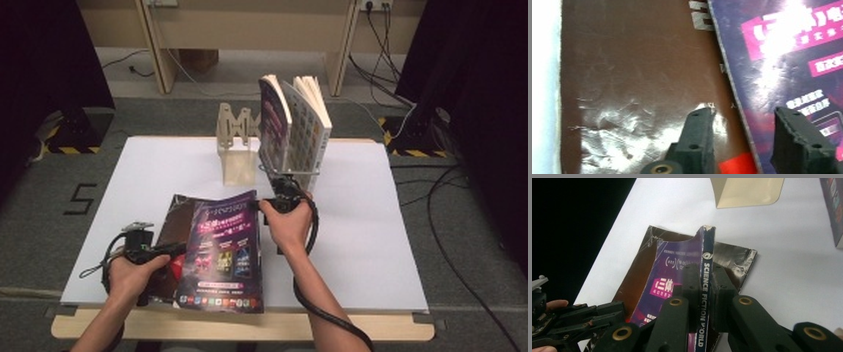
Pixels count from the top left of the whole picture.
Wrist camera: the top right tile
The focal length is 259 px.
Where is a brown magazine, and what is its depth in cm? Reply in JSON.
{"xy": [626, 87], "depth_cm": 11.7}
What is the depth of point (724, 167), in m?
0.12
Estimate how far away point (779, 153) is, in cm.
9.7
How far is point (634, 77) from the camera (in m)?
0.12
